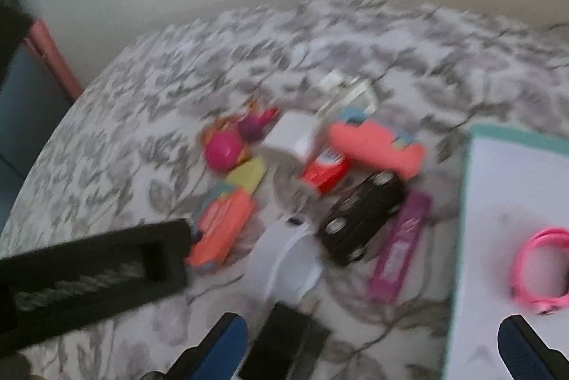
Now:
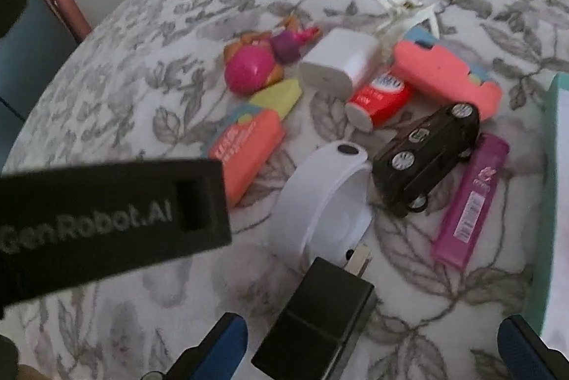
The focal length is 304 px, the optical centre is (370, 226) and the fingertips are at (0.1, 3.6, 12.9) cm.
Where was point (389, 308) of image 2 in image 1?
[338, 335]
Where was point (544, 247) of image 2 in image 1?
[455, 280]
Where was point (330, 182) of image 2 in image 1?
[282, 247]
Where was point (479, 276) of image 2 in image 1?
[409, 306]
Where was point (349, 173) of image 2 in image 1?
[295, 239]
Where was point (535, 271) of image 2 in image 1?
[454, 299]
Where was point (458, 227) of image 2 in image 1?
[384, 271]
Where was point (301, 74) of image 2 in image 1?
[264, 154]
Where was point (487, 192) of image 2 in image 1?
[412, 239]
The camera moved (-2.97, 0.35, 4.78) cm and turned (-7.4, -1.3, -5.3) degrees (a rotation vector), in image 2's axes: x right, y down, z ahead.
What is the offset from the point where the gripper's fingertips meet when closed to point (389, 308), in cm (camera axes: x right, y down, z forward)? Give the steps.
Match in image 1: (338, 335)
Lens distortion: small
Without the rotation = (338, 335) rotated by (7.4, 1.3, 5.3) degrees = (338, 289)
Shift in x = 338 − 389 = -51 px
Pixels from centre = 338 − 370 = -32 px
Depth = (focal length × move right − pixels from centre × move ahead) ÷ shift = (304 × (-2.97) − (-32) × 4.78) ÷ (-51) = (-902.88 − (-152.96)) ÷ (-51) = -749.92 ÷ (-51) = 14.7 cm
Right of the camera = (x − centre x) × depth ÷ focal length = (389 − 370) × 14.7 ÷ 304 = 0.9 cm
Down from the camera = (y − centre y) × depth ÷ focal length = (308 − 226) × 14.7 ÷ 304 = 4.0 cm
Offset = (right, down, depth) − fingertips = (0.9, 4.0, 14.7) − (0.1, 3.6, 12.9) = (0.8, 0.4, 1.8) cm
Would closing now pinch that exact spot? no
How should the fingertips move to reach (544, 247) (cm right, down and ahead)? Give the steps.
Match in image 1: (455, 280)
Lens distortion: too large to triangulate
Estimated depth ≈ 13.0 cm
Right of the camera ≈ 8.5 cm
Down from the camera ≈ 1.0 cm
Offset = (right, down, depth) − fingertips = (8.5, 1.0, 13.0) − (0.1, 3.6, 12.9) = (8.4, -2.6, 0.1) cm
Would closing now pinch that exact spot? no
